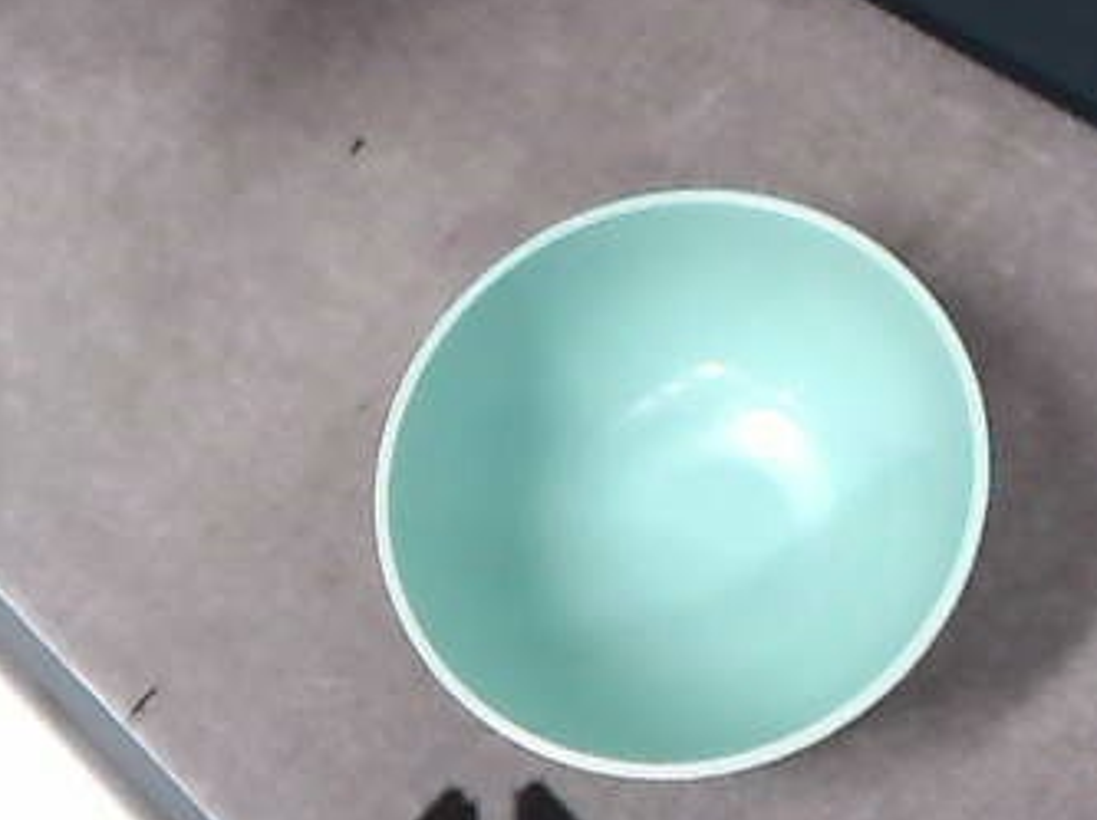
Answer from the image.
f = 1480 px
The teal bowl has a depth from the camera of 347 mm.
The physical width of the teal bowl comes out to 127 mm.
